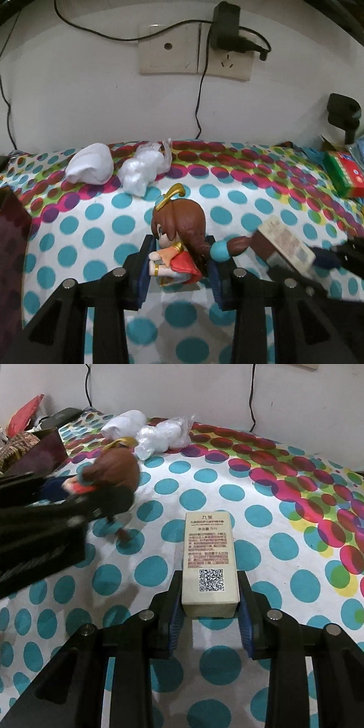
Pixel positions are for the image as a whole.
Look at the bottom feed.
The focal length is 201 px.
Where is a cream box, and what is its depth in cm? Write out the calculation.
Location: (210, 561)
Edge pixels: (182, 564), (235, 564)
Span in pixels = 235 - 182 = 53 px
Actual span ≈ 2.9 cm
Depth = focal length · actual span / span in pixels = 201 · 2.9 / 53 = 11.0 cm
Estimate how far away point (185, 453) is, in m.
0.23
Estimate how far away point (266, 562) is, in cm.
13.8
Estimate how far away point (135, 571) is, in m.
0.13
